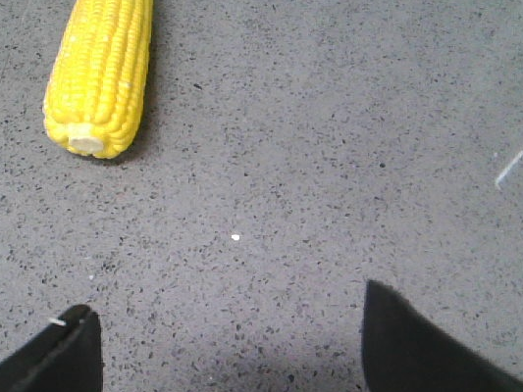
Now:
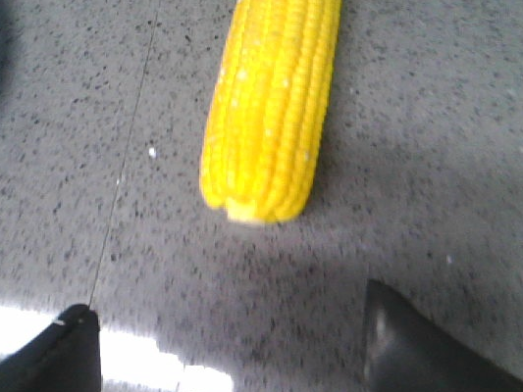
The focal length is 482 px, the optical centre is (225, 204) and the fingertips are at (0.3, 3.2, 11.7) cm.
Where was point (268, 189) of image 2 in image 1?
[97, 103]
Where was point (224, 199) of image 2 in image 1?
[63, 125]
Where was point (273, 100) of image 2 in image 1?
[97, 48]
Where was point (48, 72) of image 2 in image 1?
out of view
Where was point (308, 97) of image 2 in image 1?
[126, 52]
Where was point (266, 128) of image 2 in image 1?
[92, 64]
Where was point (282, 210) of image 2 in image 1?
[115, 132]
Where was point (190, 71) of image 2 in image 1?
[41, 73]
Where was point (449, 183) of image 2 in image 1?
[253, 128]
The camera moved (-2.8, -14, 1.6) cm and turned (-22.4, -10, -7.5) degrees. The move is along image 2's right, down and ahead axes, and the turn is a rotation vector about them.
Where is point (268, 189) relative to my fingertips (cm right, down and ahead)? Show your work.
Match in image 1: (97, 103)
Lens distortion: small
Corrected for the turn = (97, 103) rotated by (22.4, 10, 7.5) degrees = (199, -131)
Parallax in y = -131 − 189 = -320 px
Pixels from centre = -131 − 204 = -335 px
Depth = (focal length × move down − pixels from centre × move ahead) / parallax = (482 × (-14) − (-335) × 1.6) / (-320) = (-6748 − (-536)) / (-320) = -6212 / (-320) = 19.4 cm
Right of the camera = (x − centre x) × depth / focal length = (268 − 225) × 19.4 / 482 = 1.7 cm
Down from the camera = (y − centre y) × depth / focal length = (189 − 204) × 19.4 / 482 = -0.6 cm
Offset = (right, down, depth) − fingertips = (1.7, -0.6, 19.4) − (0.3, 3.2, 11.7) = (1.4, -3.8, 7.7) cm
Is that point where the fingertips would close? no
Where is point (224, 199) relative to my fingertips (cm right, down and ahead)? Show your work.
Match in image 1: (63, 125)
Lens distortion: small
Corrected for the turn = (63, 125) rotated by (22.4, 10, 7.5) degrees = (161, -104)
Parallax in y = -104 − 199 = -303 px
Pixels from centre = -104 − 204 = -308 px
Depth = (focal length × move down − pixels from centre × move ahead) / parallax = (482 × (-14) − (-308) × 1.6) / (-303) = (-6748 − (-492.8)) / (-303) = -6255.2 / (-303) = 20.6 cm
Right of the camera = (x − centre x) × depth / focal length = (224 − 225) × 20.6 / 482 = 0.0 cm
Down from the camera = (y − centre y) × depth / focal length = (199 − 204) × 20.6 / 482 = -0.2 cm
Offset = (right, down, depth) − fingertips = (0.0, -0.2, 20.6) − (0.3, 3.2, 11.7) = (-0.3, -3.4, 8.9) cm
Is that point where the fingertips would close? no
